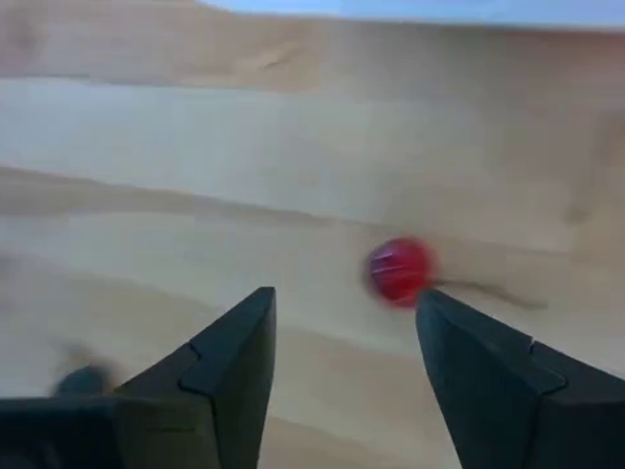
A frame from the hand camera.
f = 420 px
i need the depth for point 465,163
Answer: 13.5 centimetres
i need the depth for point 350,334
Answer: 16.3 centimetres
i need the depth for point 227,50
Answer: 16.1 centimetres
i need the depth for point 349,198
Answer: 15.3 centimetres
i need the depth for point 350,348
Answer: 16.4 centimetres
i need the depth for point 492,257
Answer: 13.7 centimetres
